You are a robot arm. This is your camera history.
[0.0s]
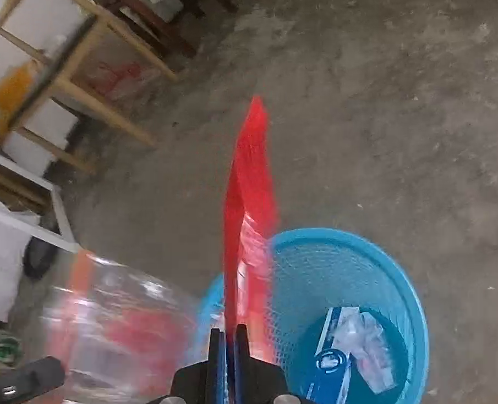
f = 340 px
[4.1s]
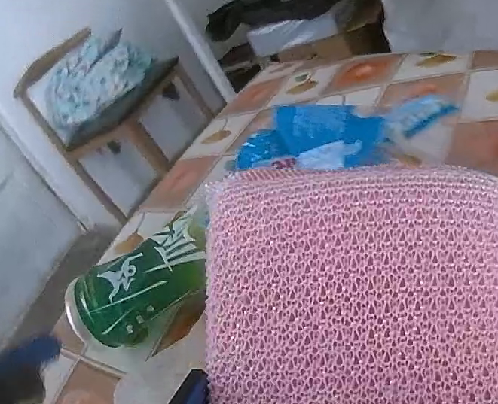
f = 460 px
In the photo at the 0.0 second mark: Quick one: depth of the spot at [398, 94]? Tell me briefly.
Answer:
Somewhere near 59.0cm.
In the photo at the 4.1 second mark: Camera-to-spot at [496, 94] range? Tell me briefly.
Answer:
The camera is 38.3cm from the spot at [496, 94].
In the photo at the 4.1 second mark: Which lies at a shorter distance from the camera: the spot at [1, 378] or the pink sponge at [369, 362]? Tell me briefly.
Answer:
The pink sponge at [369, 362] sits closer.
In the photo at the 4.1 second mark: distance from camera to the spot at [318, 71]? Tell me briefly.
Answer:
Somewhere near 64.3cm.
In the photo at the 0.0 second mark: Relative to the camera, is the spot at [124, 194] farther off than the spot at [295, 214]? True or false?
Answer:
true
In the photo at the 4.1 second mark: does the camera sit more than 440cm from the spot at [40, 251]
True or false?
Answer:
false
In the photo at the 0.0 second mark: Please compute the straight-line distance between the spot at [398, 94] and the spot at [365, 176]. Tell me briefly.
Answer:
Best guess: 19.5cm.
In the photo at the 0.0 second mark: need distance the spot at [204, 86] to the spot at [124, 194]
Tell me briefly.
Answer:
It comes to 42.1cm.
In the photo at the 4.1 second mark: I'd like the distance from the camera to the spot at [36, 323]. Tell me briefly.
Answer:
Somewhere near 164.6cm.
